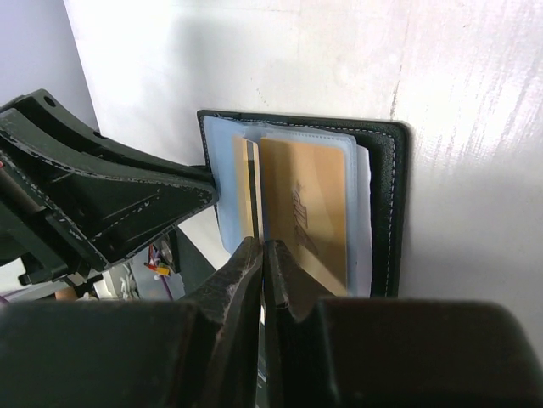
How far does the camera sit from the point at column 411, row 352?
3.0 cm

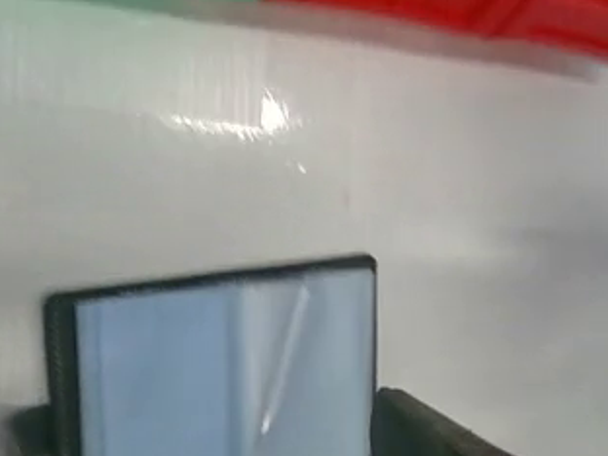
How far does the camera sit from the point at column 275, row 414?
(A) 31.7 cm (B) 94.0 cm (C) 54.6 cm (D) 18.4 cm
A

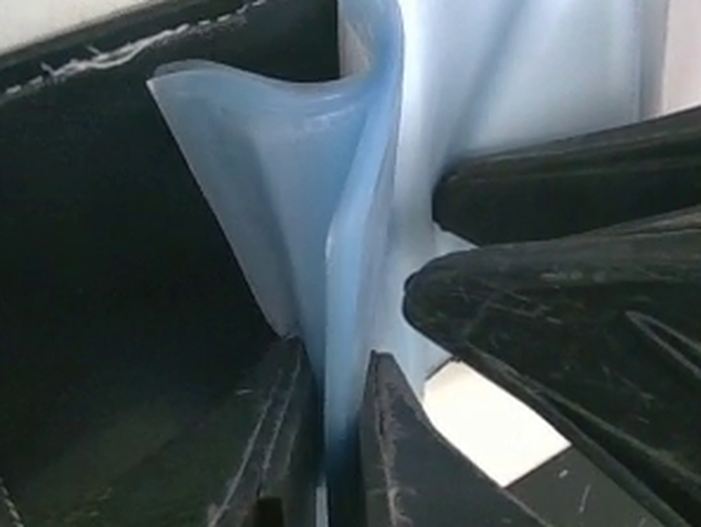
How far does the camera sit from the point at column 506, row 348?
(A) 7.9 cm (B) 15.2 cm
B

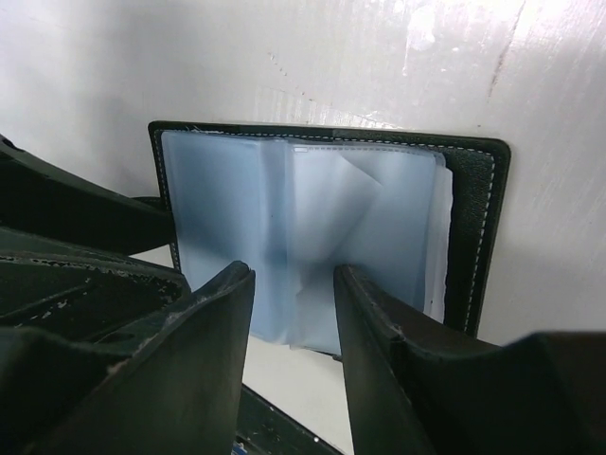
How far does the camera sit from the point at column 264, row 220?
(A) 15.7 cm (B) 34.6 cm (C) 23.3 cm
A

